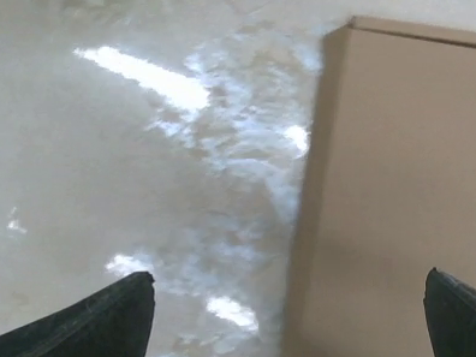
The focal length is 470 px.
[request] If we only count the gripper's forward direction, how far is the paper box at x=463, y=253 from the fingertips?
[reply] Around 40 millimeters forward.
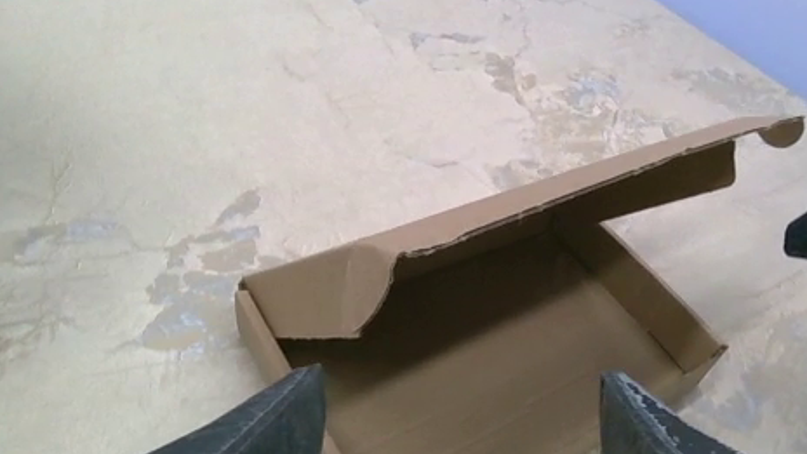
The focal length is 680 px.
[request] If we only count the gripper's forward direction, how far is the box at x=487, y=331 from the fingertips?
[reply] Around 134 millimeters forward.
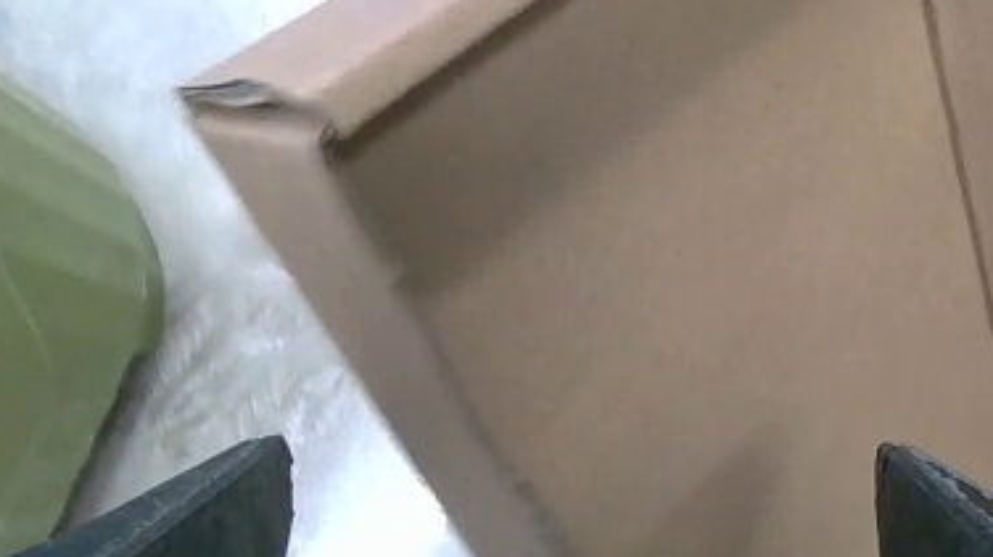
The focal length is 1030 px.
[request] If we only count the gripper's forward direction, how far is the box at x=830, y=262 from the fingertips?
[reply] Around 49 millimeters forward.
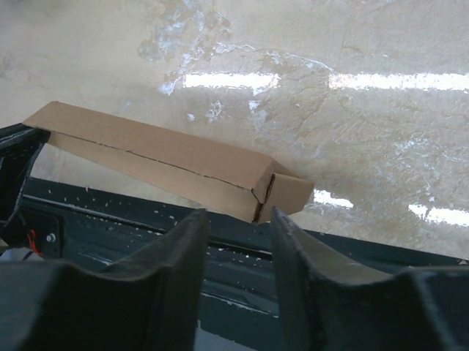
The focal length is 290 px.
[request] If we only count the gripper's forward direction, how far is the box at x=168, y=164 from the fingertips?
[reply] Around 43 millimeters forward.
